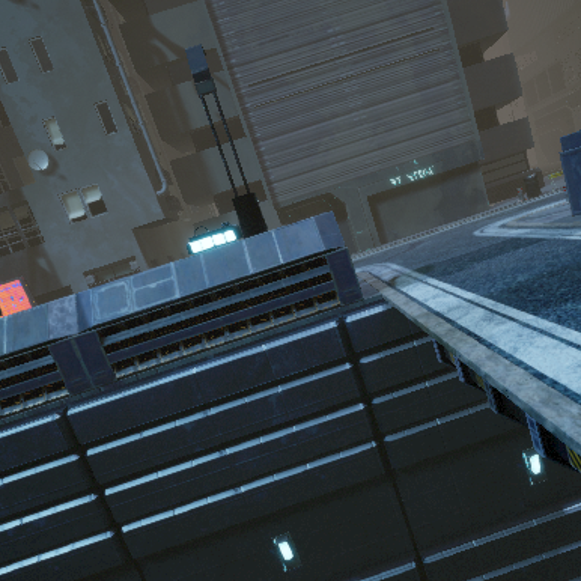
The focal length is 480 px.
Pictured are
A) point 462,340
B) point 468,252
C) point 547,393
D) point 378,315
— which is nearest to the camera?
point 547,393

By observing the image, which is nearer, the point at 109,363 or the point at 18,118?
the point at 109,363

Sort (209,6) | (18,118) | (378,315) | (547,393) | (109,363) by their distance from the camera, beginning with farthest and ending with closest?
(18,118)
(209,6)
(109,363)
(378,315)
(547,393)

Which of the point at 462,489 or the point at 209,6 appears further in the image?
the point at 209,6

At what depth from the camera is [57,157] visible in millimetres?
22001

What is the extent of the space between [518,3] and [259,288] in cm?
5115

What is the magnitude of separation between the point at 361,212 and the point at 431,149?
155 inches

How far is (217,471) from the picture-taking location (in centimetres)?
1031

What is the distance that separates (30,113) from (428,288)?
1975 cm

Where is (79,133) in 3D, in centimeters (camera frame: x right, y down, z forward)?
(-876, -657, 2185)

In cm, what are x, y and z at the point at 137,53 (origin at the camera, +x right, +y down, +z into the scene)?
(-659, -1045, 2284)

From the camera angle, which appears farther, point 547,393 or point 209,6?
point 209,6

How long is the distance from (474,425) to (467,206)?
42.7ft

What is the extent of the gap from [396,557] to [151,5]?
24.2 meters

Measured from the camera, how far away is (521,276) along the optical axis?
7641mm

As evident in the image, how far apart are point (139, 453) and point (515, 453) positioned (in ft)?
27.2

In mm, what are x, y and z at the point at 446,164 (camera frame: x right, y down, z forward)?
(6737, -5327, 20227)

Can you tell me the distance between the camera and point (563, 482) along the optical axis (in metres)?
10.5

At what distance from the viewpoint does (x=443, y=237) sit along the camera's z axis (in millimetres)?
16768

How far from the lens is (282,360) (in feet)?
32.7

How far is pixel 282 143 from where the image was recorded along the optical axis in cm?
2027

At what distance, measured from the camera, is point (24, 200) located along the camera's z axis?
2238 centimetres

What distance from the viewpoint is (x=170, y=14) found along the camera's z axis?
2261 centimetres
